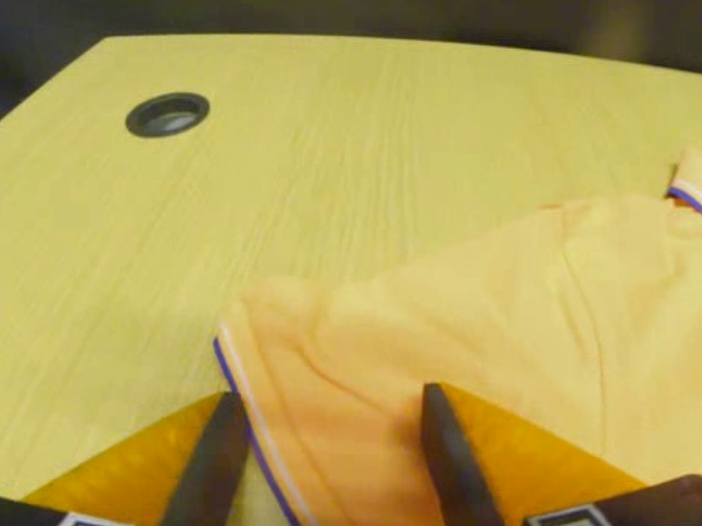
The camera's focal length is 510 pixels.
Guess how far the surface at (254, 395) is from the lens. Give it in centimeters. 15.7
hey which is further back, the surface at (135, 196) or the surface at (176, 298) surface at (135, 196)
Camera-to-surface at (633, 46) range in centimeters? 33.7
What's the range from the camera to the surface at (14, 434) in centimeters? 13.8
How far is the surface at (273, 382) from where the picture was taken in centimeters? 16.1
How far back from the lens is the surface at (370, 378) in centimeters? 16.5
Could you work out the distance between the surface at (176, 298) and the surface at (273, 382) in centimeters? 5.6
Checking: how far is the surface at (633, 46) from the surface at (254, 395) in centimeters? 40.9
